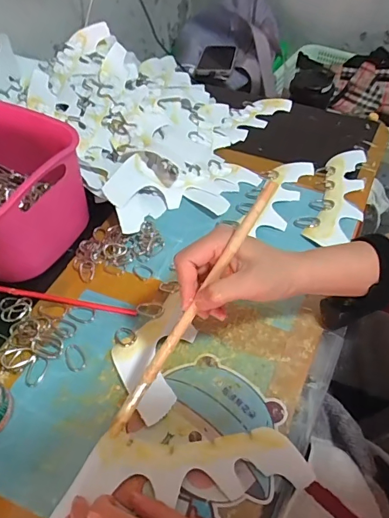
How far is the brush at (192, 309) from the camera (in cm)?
35.5
